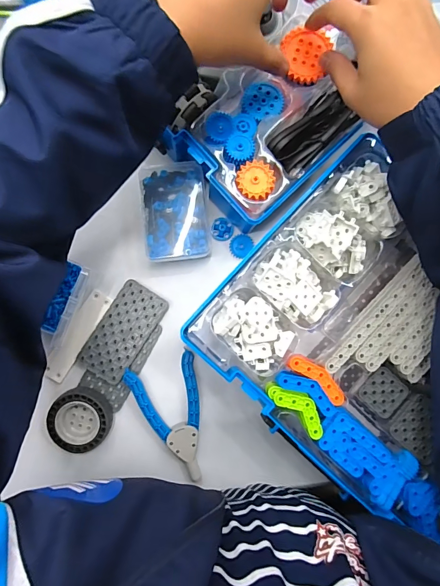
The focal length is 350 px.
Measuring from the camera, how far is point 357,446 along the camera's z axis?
0.320 meters

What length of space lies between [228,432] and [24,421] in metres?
0.192

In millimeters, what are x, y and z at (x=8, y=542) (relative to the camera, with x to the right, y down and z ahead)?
(-107, 126, 178)

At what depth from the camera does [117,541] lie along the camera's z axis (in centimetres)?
20.1

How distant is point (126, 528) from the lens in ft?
0.700

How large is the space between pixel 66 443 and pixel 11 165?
0.862 ft

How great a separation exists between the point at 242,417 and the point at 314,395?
3.64 inches

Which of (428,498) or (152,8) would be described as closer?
(152,8)

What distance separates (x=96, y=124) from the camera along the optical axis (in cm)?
21.8

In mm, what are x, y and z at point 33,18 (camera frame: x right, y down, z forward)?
(-106, -157, 202)

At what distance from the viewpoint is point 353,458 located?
1.052 feet

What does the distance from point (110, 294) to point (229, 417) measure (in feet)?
0.595

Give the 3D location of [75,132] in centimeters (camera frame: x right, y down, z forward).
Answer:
(-8.7, -9.7, 21.4)

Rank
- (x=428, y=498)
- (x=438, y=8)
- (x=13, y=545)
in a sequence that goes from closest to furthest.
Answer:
(x=13, y=545), (x=428, y=498), (x=438, y=8)

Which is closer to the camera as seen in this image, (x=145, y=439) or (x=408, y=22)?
(x=408, y=22)

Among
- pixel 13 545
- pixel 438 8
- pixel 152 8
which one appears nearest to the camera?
pixel 13 545

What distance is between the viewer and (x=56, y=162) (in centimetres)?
21.5

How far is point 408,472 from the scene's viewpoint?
32.5cm

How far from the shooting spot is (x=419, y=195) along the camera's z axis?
0.263 metres

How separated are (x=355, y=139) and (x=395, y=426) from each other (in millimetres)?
271

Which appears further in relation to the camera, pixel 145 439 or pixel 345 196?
pixel 145 439

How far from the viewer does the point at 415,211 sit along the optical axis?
274 mm

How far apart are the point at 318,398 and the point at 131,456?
0.206m
